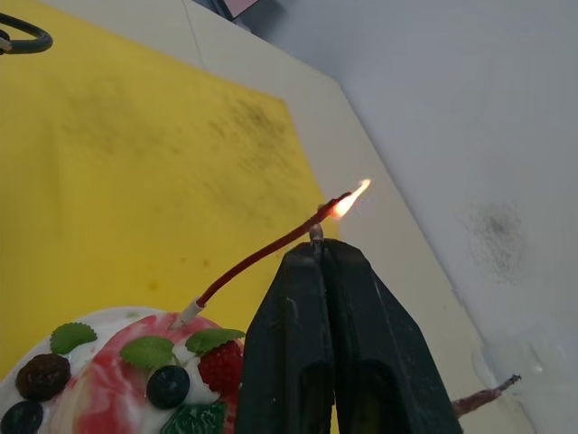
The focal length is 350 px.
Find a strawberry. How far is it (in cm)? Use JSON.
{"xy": [221, 363], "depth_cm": 13.5}
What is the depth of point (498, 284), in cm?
57.1
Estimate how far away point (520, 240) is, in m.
0.558
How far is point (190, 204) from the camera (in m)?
0.303
